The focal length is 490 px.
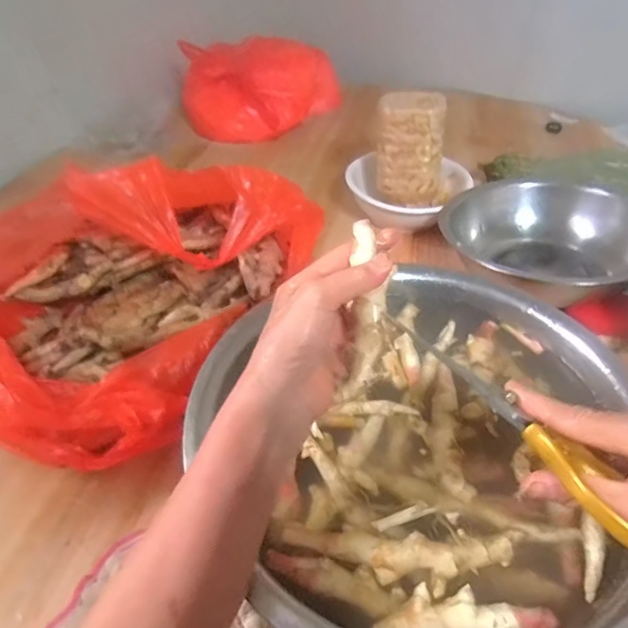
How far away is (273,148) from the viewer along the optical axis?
974 millimetres

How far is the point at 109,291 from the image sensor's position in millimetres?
586

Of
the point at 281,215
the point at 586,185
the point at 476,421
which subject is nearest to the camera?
the point at 476,421

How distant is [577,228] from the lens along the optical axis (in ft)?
2.263

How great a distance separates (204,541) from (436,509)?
174 mm

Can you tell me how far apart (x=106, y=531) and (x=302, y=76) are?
89.6cm

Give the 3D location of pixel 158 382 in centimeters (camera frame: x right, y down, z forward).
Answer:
(-14.0, 6.2, 44.3)

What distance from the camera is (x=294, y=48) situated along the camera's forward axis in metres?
1.013

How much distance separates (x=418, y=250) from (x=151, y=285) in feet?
1.215

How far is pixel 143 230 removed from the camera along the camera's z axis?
19.14 inches

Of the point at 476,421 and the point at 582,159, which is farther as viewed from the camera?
the point at 582,159

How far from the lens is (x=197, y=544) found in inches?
10.59

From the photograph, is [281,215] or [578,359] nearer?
[578,359]

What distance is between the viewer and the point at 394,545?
341 mm

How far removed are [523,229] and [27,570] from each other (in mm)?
701

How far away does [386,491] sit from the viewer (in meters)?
0.382

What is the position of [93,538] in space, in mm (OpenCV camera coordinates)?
(-190, 195, 427)

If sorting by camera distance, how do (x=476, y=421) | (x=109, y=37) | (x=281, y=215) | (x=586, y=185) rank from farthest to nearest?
(x=109, y=37)
(x=586, y=185)
(x=281, y=215)
(x=476, y=421)

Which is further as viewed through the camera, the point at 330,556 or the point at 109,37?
the point at 109,37

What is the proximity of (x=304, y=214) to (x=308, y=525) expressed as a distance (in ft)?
1.072

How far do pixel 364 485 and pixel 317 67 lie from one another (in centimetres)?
90.7

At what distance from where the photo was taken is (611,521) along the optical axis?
0.860 feet

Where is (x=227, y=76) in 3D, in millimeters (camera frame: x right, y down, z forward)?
(-169, -463, 960)
